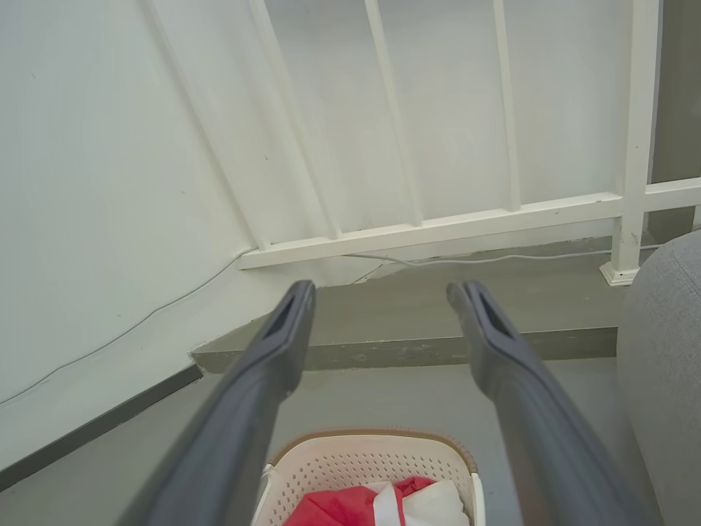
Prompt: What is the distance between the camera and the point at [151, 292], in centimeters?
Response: ~85.4 centimeters

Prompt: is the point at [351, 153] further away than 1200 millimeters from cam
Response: no

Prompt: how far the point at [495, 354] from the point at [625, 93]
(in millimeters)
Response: ~703 millimeters

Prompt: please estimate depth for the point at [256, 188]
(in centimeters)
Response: ~89.8 centimeters

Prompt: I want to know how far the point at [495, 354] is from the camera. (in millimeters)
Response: ~80 millimeters

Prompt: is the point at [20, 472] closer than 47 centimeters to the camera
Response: no

